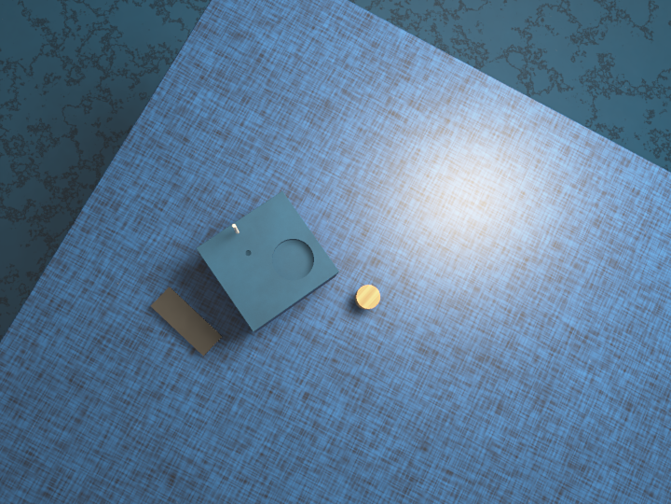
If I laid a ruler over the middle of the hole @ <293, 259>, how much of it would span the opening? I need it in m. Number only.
0.052

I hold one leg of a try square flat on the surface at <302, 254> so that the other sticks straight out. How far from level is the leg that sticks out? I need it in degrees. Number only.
90

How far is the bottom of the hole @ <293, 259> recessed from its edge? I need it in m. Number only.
0.007

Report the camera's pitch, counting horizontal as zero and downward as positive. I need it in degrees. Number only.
81

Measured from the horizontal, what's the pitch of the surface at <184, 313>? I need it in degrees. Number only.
0

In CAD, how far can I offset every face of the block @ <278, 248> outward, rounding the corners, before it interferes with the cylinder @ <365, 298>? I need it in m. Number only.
0.035

